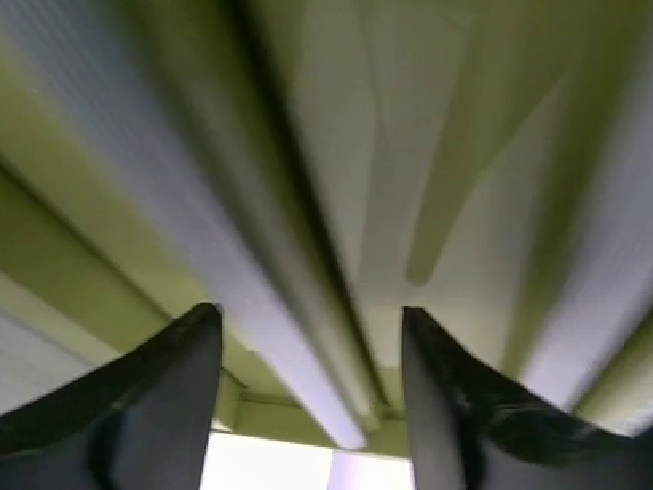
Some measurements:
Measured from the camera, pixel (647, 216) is 73 mm away.
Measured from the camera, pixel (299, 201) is 112 mm away.
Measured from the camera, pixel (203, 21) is 68 mm away.
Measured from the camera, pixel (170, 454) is 102 mm away.
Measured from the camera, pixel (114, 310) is 170 mm away.
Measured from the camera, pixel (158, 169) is 81 mm away.
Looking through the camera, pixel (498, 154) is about 88 mm away.
